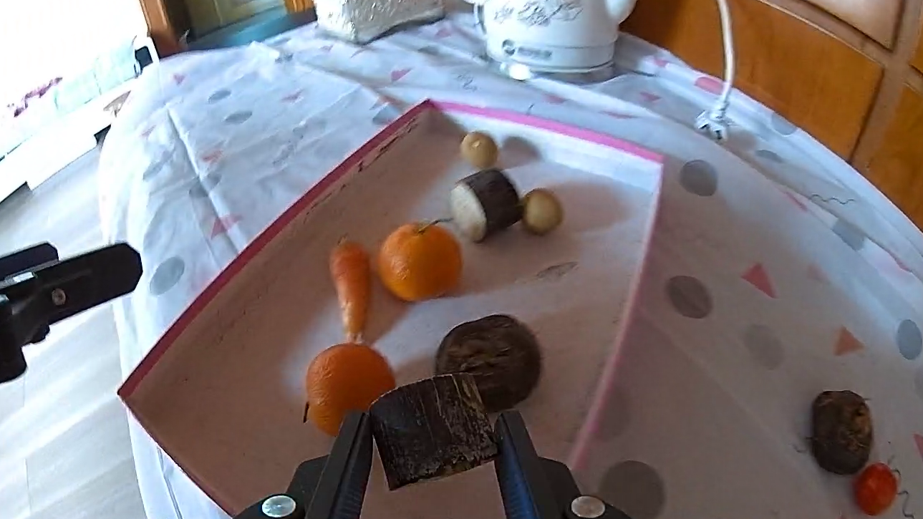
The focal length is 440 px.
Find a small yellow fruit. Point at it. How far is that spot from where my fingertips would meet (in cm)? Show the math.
Where the fingertips would meet: pixel (435, 426), depth ~ 12.9 cm
Small yellow fruit: pixel (542, 215), depth ~ 23.6 cm
Forward = object depth - fingertip depth = 23.6 - 12.9 = 10.7 cm
Right of the fingertips ~ 6.1 cm
Down from the fingertips ~ -8.7 cm
Distance = sqrt(forward**2 + right**2 + down**2) = sqrt(10.7**2 + 6.1**2 + (-8.7)**2) = 15.1 cm
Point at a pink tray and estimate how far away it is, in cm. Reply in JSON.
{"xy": [216, 392], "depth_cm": 19.9}
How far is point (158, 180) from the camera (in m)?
0.34
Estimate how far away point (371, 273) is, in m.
0.24
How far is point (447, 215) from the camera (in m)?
0.27
